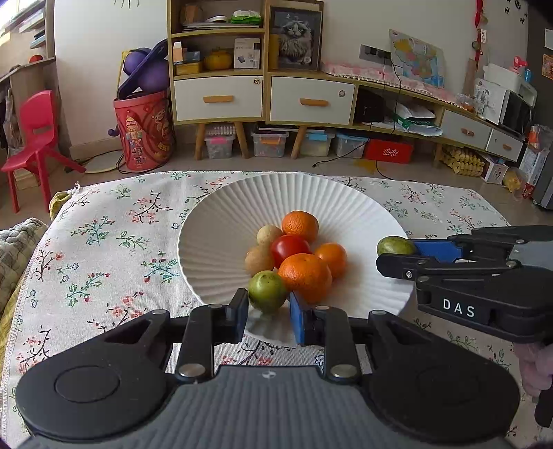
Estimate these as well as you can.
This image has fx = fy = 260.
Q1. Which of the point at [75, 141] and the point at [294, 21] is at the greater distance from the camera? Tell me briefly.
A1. The point at [75, 141].

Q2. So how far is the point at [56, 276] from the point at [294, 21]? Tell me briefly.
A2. ~128.7cm

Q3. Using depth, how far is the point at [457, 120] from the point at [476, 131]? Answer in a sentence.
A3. It's about 20.3cm.

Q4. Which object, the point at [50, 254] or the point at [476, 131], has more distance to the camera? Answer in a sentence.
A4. The point at [476, 131] is further.

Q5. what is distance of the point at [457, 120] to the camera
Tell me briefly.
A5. Around 100.9cm.

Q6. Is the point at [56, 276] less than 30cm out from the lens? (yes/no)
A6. Yes

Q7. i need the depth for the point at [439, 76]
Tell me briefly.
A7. 104.2cm, roughly.

